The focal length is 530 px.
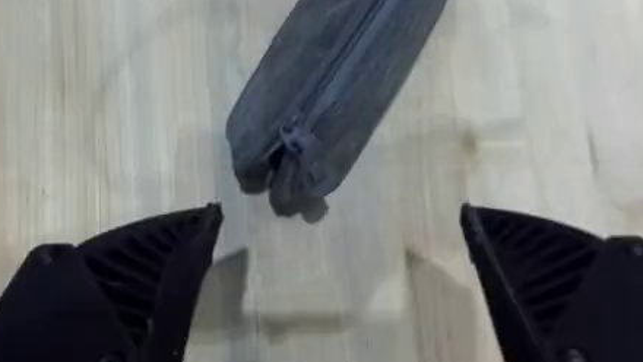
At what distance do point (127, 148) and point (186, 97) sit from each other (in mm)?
48

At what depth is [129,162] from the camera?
0.333 m

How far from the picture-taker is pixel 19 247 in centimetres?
32.1

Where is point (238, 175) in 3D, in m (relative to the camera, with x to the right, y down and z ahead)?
(-0.046, -0.003, 0.302)

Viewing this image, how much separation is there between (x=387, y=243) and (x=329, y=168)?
0.072 m

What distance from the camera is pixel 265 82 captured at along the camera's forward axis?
292mm

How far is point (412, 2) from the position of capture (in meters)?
0.270

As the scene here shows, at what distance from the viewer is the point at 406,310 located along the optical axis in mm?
330

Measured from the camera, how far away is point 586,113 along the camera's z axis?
0.358 metres

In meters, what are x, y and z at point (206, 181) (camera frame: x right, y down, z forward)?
(-0.071, 0.000, 0.334)

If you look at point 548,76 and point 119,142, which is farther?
point 548,76

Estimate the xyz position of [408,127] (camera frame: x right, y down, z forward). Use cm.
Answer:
(5.7, -3.5, 34.8)

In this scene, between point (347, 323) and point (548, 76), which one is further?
point (548, 76)

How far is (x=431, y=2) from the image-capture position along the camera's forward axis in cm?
29.9

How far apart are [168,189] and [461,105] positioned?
0.196 metres

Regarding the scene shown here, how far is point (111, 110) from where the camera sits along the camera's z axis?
0.337m

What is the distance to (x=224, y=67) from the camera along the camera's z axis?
0.346 meters

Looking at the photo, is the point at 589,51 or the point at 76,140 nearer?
the point at 76,140

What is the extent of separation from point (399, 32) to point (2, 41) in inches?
9.83

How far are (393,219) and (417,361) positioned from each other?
87mm

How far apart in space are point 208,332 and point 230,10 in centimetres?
20.5
